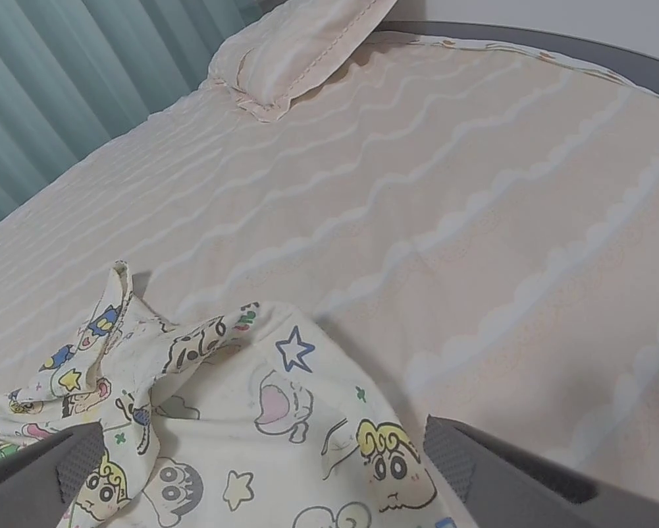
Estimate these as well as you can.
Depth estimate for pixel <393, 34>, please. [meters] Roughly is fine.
About 0.66 meters.
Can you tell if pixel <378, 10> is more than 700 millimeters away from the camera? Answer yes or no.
No.
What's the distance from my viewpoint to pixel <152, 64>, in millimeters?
About 1142 millimeters.
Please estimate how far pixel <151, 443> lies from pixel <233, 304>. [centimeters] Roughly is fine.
About 12 centimeters.
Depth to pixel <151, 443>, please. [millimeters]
About 175 millimeters.
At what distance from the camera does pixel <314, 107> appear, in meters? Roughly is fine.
About 0.49 meters.
